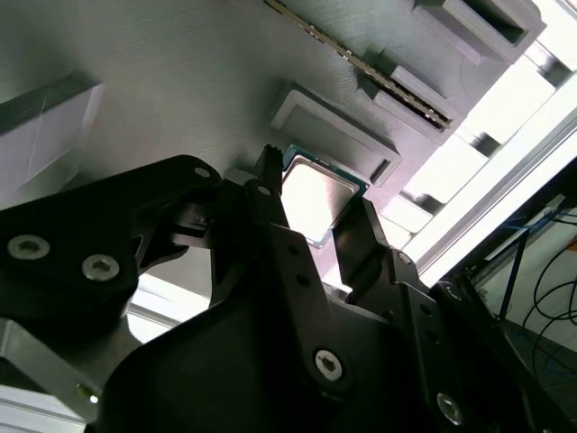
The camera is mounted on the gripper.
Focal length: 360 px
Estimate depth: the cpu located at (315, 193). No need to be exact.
15 centimeters
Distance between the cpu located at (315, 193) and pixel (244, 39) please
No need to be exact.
7 centimeters
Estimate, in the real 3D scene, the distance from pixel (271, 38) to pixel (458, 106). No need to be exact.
9 centimeters
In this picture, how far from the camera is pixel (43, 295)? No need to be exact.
6 centimeters
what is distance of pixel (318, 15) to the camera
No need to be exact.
14 centimeters
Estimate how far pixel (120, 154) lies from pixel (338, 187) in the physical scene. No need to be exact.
10 centimeters
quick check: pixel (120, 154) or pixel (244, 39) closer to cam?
Pixel (244, 39)
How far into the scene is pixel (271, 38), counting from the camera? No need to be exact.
14 centimeters
